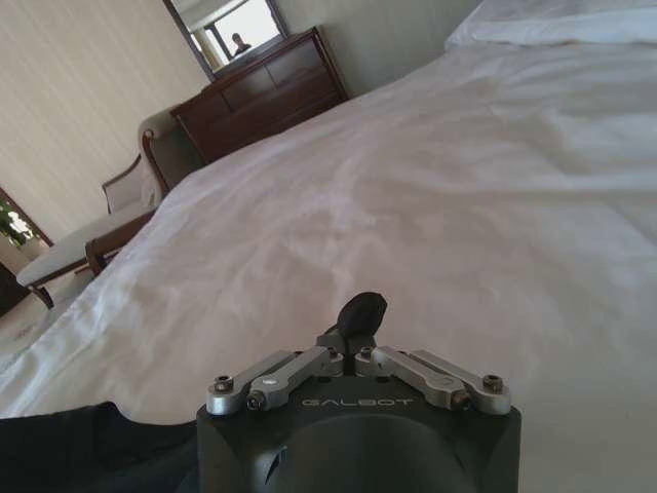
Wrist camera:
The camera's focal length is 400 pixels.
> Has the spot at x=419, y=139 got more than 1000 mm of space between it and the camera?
No
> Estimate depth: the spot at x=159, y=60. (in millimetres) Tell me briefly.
3084 mm from the camera.
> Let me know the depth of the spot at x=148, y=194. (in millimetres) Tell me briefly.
The depth is 3051 mm.
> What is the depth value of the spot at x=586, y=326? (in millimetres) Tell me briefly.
The camera is 253 mm from the spot at x=586, y=326.
